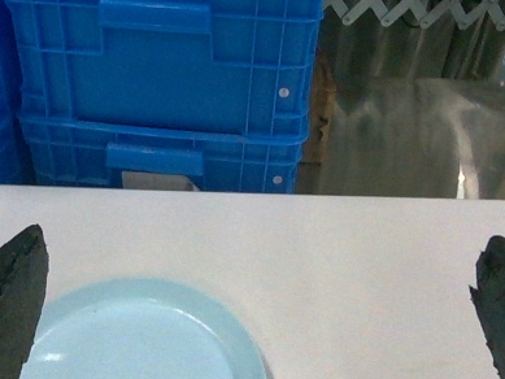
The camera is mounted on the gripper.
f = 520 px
**Question:** Would a 8 centimetres advance of the TCP along its approach vector fall short of the blue tray at column 140, row 360? (Y/N)
**Answer:** Y

**Question:** To aim the TCP right at the blue tray at column 140, row 360, is that up or down in the image? Reply in plain English.
**Answer:** Down, in the image.

**Question:** right shift needed to reach the blue tray at column 140, row 360? (Y/N)
**Answer:** N

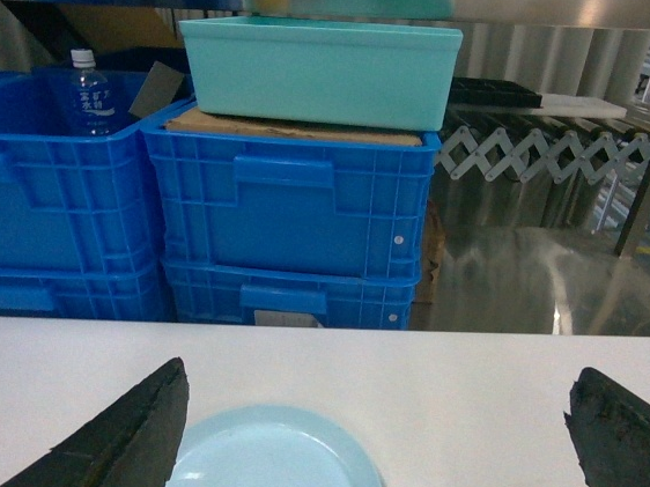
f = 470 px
**Question:** Would a 6.3 centimetres advance of the TCP along its approach vector fall short of the tray at column 266, row 482? (Y/N)
**Answer:** Y

**Question:** To aim the TCP right at the tray at column 266, row 482, is that up or down in the image? Reply in plain English.
**Answer:** Down, in the image.

**Question:** right shift needed to reach the tray at column 266, row 482? (Y/N)
**Answer:** N

